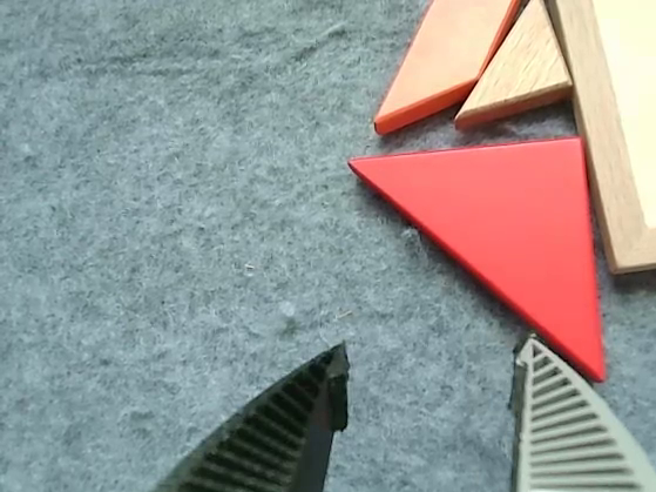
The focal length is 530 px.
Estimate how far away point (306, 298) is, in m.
0.165
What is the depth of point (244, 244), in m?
0.174
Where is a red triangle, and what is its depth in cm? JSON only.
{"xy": [505, 206], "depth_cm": 14.8}
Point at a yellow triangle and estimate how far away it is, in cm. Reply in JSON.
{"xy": [525, 76], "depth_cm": 15.4}
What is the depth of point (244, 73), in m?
0.186
